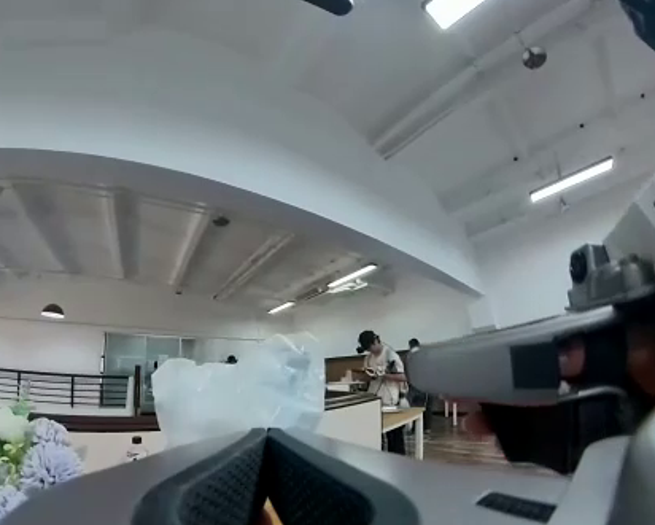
The scene depth at the spot at (x=169, y=349) is 4.76 m.
Measured from the camera, the spot at (x=298, y=177) is 1.63 m away.
The spot at (x=64, y=255) is more remote from the camera than the white wad at pixel (x=224, y=393) by 2.89 m.
Weighing the spot at (x=450, y=411) against the spot at (x=390, y=218) for camera distance, the nearer is the spot at (x=390, y=218).
Out of the spot at (x=383, y=420) and the spot at (x=64, y=291), the one further from the camera is the spot at (x=64, y=291).
Between the spot at (x=64, y=255) and the white wad at pixel (x=224, y=393), the distance is 5.79 m.
